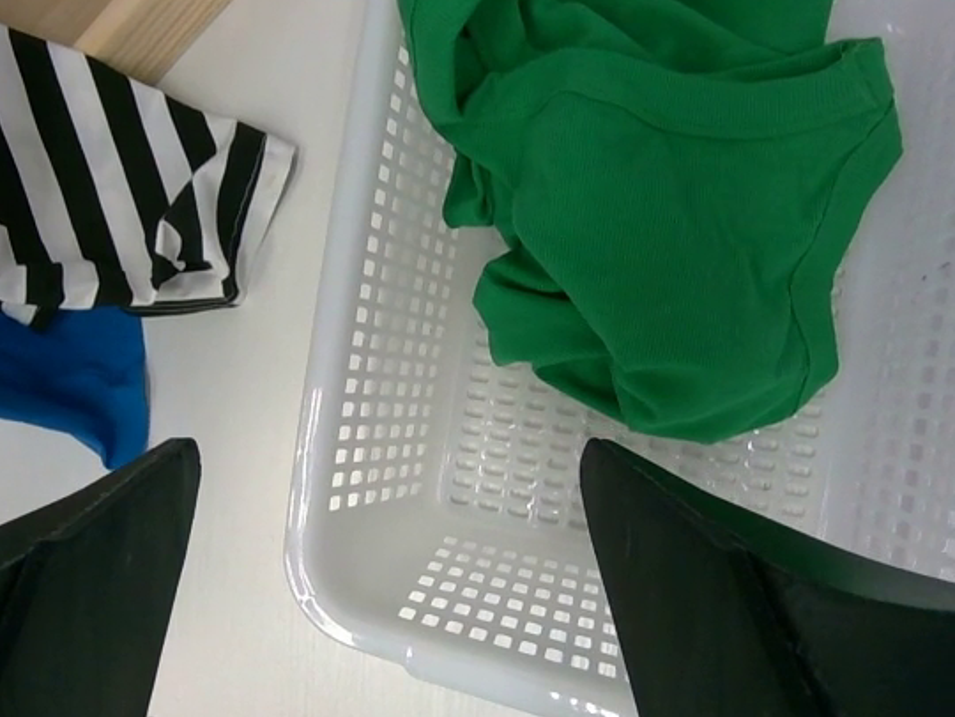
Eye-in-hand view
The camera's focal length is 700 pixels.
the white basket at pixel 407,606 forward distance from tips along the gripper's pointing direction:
1.2 in.
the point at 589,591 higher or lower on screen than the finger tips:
Lower.
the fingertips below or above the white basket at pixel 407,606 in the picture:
Above.
